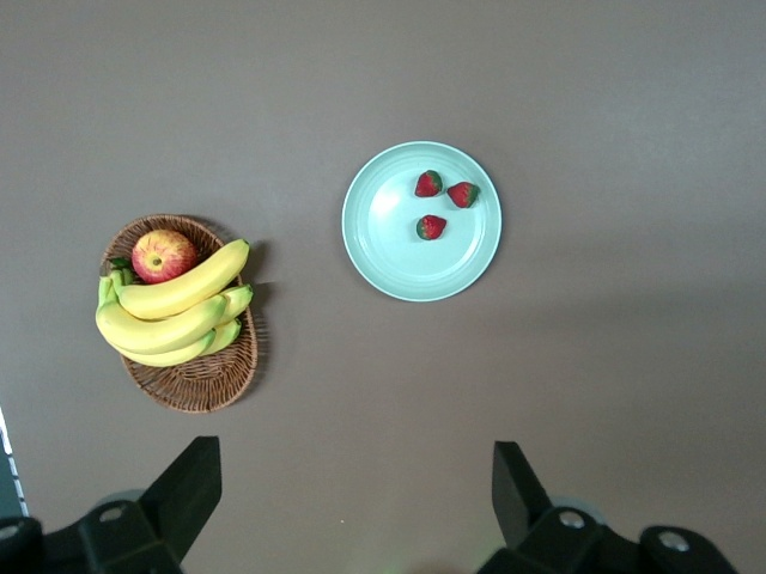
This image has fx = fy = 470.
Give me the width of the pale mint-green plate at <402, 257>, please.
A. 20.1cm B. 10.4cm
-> A
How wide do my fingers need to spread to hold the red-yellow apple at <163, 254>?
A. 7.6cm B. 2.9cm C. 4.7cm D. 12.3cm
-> A
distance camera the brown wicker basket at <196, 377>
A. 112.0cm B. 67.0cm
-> B
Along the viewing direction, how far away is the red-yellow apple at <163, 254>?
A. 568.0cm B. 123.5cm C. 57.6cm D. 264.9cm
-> C
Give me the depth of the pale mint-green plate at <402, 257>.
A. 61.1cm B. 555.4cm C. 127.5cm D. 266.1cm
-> A
